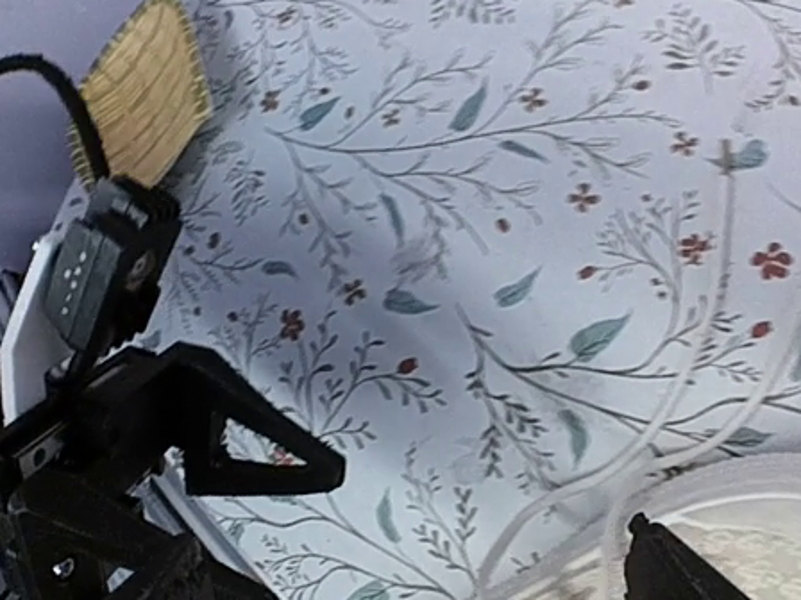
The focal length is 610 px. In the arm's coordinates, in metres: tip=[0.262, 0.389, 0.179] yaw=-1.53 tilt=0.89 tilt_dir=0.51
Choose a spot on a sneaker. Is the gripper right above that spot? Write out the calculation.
Sneaker: at (798, 529)
Going straight down, the gripper lands at: (617, 484)
Offset right in the image ≈ 0.072 m
Offset up in the image ≈ -0.018 m
Image right, in the arm's axes = (cos(yaw), sin(yaw)) = (cos(-1.53), sin(-1.53)) = (0.041, -0.999)
Image up, in the arm's axes = (-sin(yaw), cos(yaw)) = (0.999, 0.041)
Move = offset right * image right + offset up * image up = 0.072 * (0.041, -0.999) + (-0.018) * (0.999, 0.041) = (-0.015, -0.073) m
Goal = tip + move = (0.262, 0.389) + (-0.015, -0.073) = (0.247, 0.316) m
Distance to move = sqrt((-0.015)^2 + (-0.073)^2) = 0.075 m
Lined up (within 0.02 m)? 0.075 >= 0.02, so no
